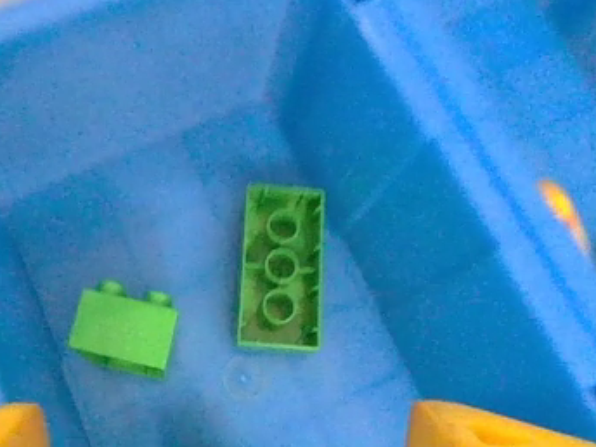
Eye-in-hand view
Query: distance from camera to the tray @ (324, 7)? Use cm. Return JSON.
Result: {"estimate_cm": 22}
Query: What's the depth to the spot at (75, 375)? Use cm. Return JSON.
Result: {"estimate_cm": 26}
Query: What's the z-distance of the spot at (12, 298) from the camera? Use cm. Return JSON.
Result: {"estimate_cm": 22}
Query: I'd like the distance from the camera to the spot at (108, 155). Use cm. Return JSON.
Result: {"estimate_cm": 29}
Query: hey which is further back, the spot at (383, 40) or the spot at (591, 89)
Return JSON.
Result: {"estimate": "spot at (591, 89)"}
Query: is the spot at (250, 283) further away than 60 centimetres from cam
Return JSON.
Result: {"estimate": false}
